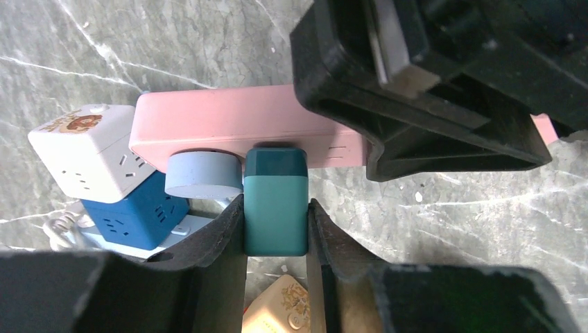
Along the viewing direction, how far away is the surface at (242, 266)? (in cm)
11.3cm
I'd like the distance from the camera to the white socket cube near (83, 159). (in cm)
21.6cm
Estimate depth: the teal plug near (275, 201). (in cm)
11.9cm
What depth would a depth sensor at the camera report for the pink power strip near (236, 125)? (in cm)
12.4cm
What's the range from the camera to the pale blue round plug near (202, 174)? (in cm)
12.4cm
Is the surface at (562, 156) further back in the scene than the surface at (179, 60)?
nope
